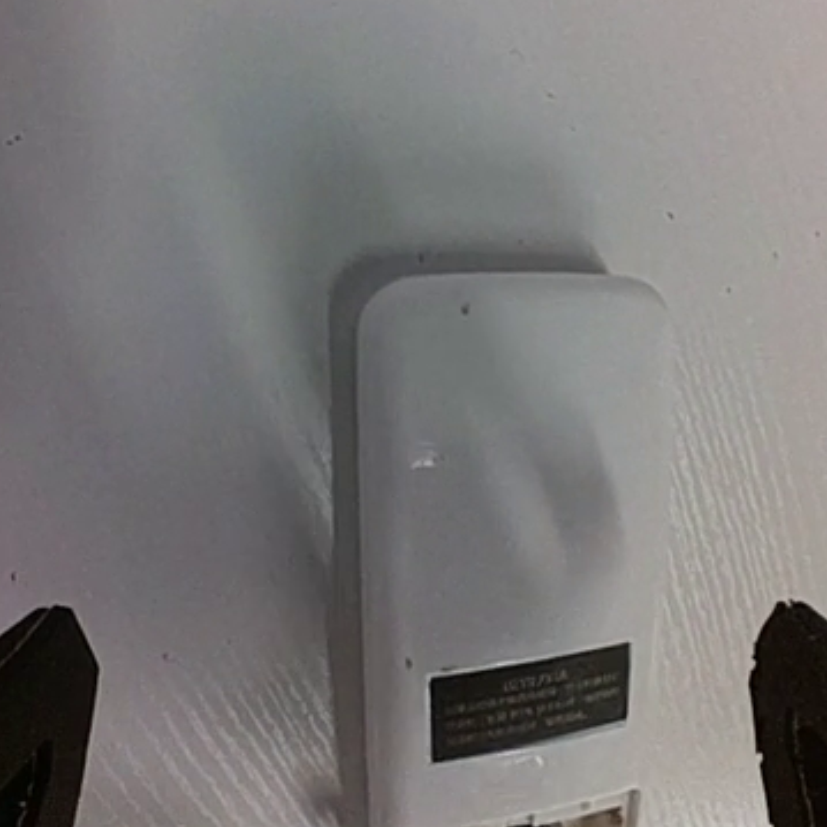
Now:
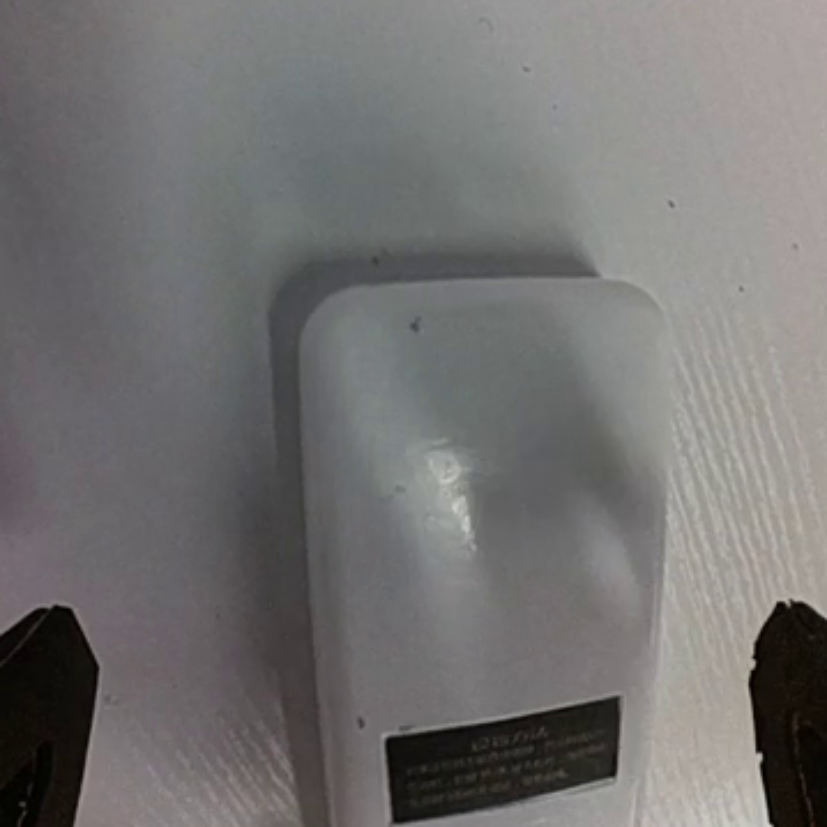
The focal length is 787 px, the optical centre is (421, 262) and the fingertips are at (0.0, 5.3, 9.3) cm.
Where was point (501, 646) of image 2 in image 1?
[529, 594]
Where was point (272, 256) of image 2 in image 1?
[332, 252]
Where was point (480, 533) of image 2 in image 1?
[514, 493]
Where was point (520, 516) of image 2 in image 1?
[548, 479]
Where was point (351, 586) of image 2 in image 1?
[403, 538]
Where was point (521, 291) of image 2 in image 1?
[547, 284]
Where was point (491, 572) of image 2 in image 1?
[523, 528]
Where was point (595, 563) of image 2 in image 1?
[609, 522]
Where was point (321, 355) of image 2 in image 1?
[381, 337]
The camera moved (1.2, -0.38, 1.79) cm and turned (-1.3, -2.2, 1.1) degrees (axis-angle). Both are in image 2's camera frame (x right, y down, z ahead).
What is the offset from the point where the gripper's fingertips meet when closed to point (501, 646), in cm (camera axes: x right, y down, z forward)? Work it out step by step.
In image 1: (529, 594)
Lens distortion: too large to triangulate
Depth by eye ≈ 10.4 cm
Right of the camera ≈ 1.2 cm
Down from the camera ≈ 5.5 cm
Offset = (right, down, depth) - fingertips = (1.2, 5.5, 10.4) - (0.0, 5.3, 9.3) = (1.2, 0.2, 1.1) cm
Would closing now pinch that exact spot? maybe
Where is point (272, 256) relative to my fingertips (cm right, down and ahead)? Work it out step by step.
In image 1: (332, 252)
Lens distortion: small
Without the rotation = (332, 252) rotated by (1.3, 2.2, -1.1) degrees = (362, 236)
Shift in x = 362 - 272 = 90 px
Pixels from centre = 362 - 421 = -59 px
Depth = (focal length × move right - pixels from centre × move ahead) / shift = (787 × 1.2 - (-59) × 1.79) / 90 = (944.4 - (-105.61)) / 90 = 1050.01 / 90 = 11.7 cm
Right of the camera = (x - centre x) × depth / focal length = (272 - 421) × 11.7 / 787 = -2.2 cm
Down from the camera = (y - centre y) × depth / focal length = (256 - 262) × 11.7 / 787 = -0.1 cm
Offset = (right, down, depth) - fingertips = (-2.2, -0.1, 11.7) - (0.0, 5.3, 9.3) = (-2.2, -5.4, 2.4) cm
Would closing now pinch that exact spot? no
